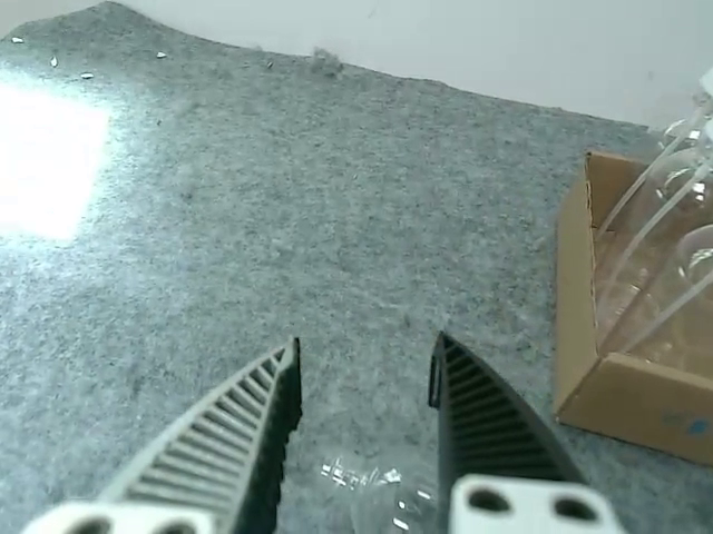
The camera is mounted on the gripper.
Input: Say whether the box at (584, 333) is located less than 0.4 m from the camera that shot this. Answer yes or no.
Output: yes
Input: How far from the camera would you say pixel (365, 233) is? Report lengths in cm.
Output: 27.2
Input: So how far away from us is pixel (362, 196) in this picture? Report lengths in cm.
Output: 29.0
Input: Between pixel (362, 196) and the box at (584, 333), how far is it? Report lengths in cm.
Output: 14.3
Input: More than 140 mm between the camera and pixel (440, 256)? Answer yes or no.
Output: yes
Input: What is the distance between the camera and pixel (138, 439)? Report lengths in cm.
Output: 20.0
